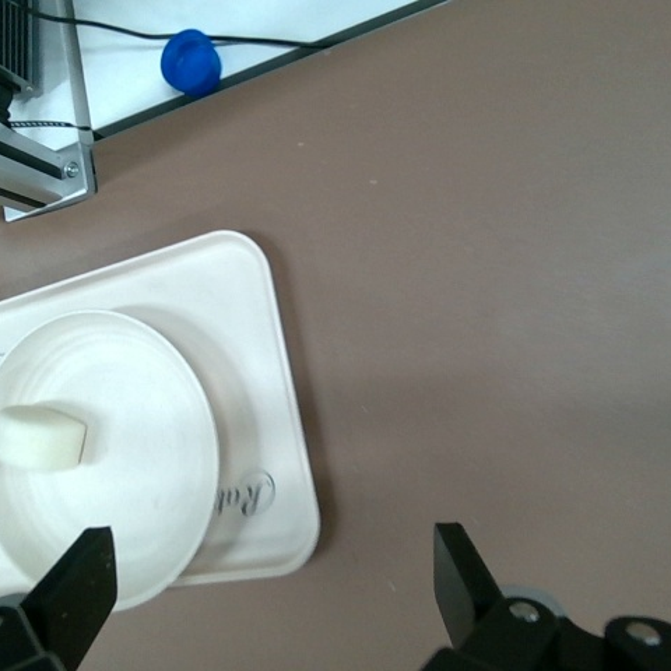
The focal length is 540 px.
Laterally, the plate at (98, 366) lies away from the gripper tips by 14 cm to the left.
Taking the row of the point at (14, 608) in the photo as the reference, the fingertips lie above it.
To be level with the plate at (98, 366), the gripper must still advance 23 cm.
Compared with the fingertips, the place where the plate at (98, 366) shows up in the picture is higher.
